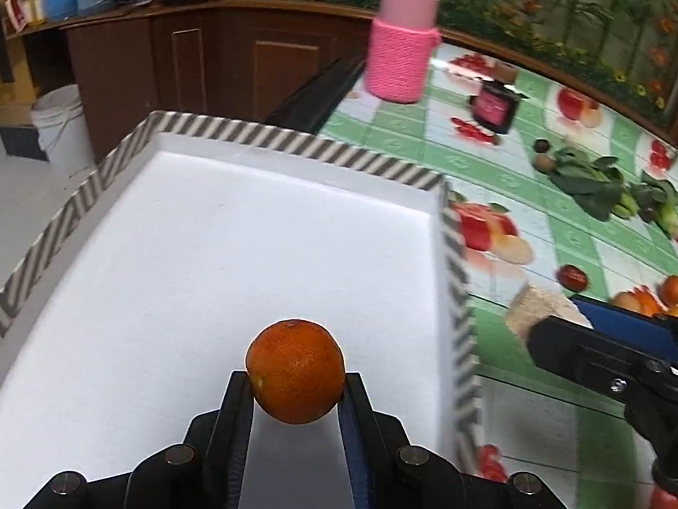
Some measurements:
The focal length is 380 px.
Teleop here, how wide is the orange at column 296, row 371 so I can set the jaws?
Approximately 28 mm.
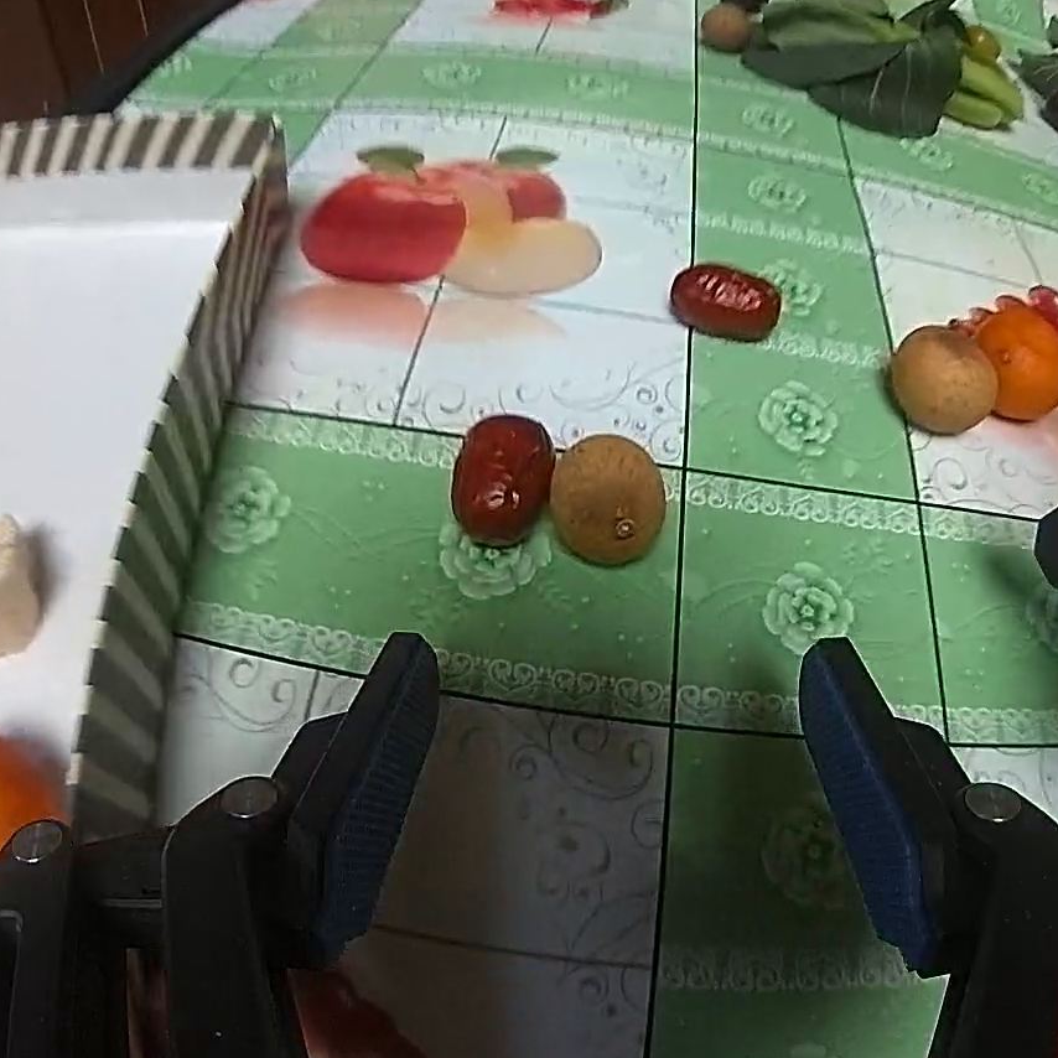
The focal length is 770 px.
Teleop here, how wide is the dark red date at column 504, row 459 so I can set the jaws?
Approximately 19 mm.
